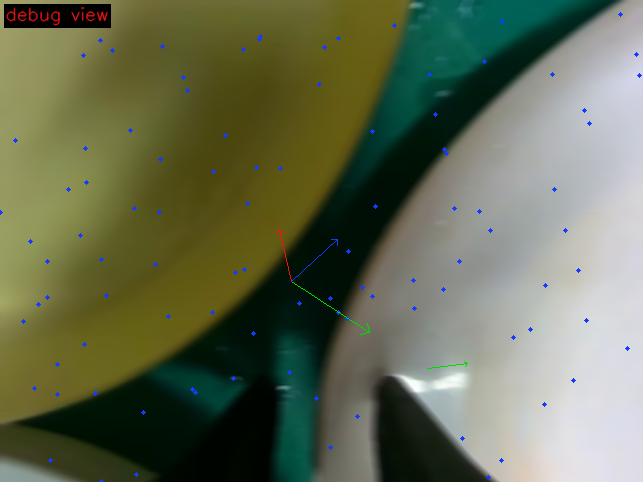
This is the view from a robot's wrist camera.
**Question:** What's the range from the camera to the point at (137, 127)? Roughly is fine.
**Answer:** around 3in

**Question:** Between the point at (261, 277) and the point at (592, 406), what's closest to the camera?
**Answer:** the point at (261, 277)

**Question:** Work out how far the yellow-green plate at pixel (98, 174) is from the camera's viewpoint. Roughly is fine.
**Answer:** around 3in

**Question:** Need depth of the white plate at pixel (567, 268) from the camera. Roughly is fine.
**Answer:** around 4in

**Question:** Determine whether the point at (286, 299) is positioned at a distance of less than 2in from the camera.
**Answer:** no

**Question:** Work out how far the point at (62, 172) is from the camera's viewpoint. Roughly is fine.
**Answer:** around 3in

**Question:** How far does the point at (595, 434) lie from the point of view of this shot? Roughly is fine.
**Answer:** around 4in

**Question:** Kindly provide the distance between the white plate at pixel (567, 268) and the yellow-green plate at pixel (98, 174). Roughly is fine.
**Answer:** around 4in

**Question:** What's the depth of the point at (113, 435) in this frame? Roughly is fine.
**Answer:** around 4in

